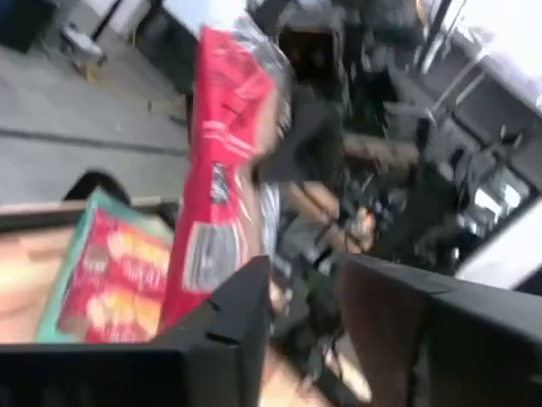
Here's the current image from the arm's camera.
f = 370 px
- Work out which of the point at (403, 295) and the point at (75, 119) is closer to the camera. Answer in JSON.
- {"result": "point at (403, 295)"}
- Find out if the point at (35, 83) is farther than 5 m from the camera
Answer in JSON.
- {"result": false}
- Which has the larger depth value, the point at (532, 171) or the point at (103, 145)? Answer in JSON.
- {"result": "point at (532, 171)"}
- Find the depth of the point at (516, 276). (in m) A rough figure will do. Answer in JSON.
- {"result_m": 4.4}
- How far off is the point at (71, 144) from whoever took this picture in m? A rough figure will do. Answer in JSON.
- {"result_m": 2.5}
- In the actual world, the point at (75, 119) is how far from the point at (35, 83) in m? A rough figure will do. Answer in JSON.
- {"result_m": 0.4}
